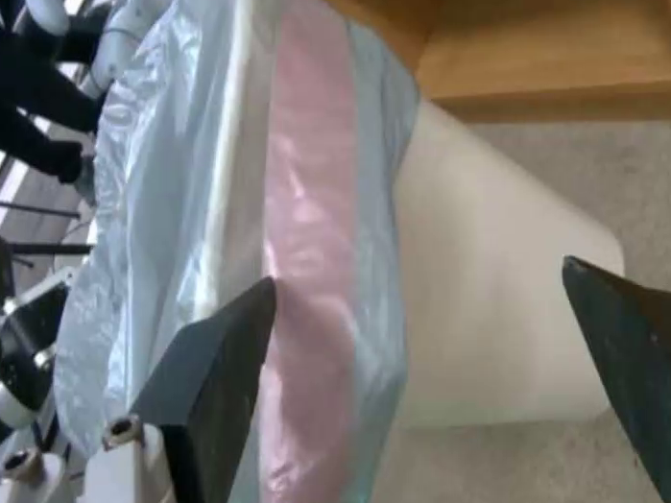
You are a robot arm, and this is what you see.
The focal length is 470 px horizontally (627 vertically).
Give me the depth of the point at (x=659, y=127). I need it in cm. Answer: 46.3
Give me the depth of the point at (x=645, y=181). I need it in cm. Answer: 45.8
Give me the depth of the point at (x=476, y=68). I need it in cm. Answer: 58.8
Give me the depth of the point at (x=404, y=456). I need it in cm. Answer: 56.5
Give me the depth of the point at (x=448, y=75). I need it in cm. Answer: 62.1
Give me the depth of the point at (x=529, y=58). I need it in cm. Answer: 53.1
